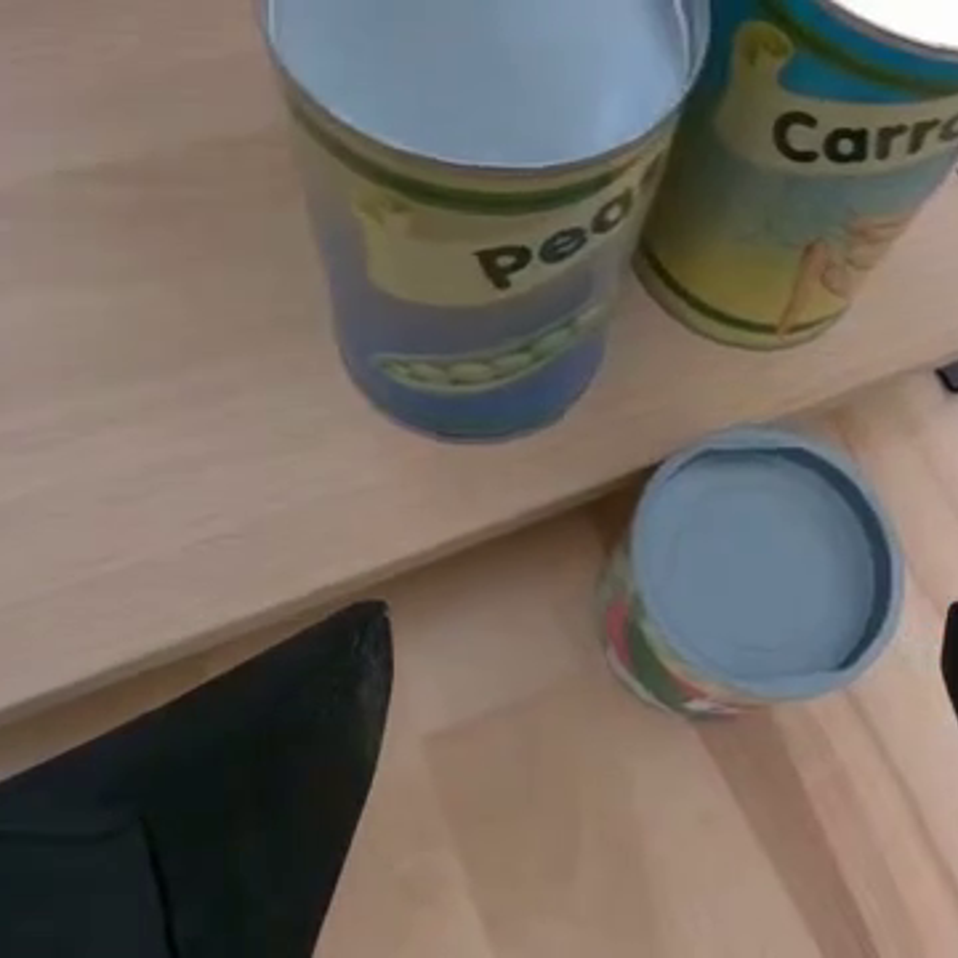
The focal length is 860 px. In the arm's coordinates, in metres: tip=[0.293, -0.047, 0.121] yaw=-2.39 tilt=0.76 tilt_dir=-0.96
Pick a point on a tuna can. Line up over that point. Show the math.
Tuna can: pixel (751, 581)
Spot straight below the gripper: (575, 738)
Gap right in the image ≈ 0.035 m
Gap up in the image ≈ 0.030 m
Image right, in the arm's axes = (cos(yaw), sin(yaw)) = (cos(-2.39), sin(-2.39)) = (-0.731, -0.683)
Image up, in the arm's axes = (-sin(yaw), cos(yaw)) = (0.683, -0.731)
Move = gap right × image right + gap up × image up = 0.035 × (-0.731, -0.683) + 0.030 × (0.683, -0.731) = (-0.005, -0.046) m
Goal = tip + move = (0.293, -0.047) + (-0.005, -0.046) = (0.288, -0.093) m
Length of the move = √((-0.005)² + (-0.046)²) = 0.046 m
Lined up to begin with (within 0.02 m)? 0.046 ≥ 0.02, so no
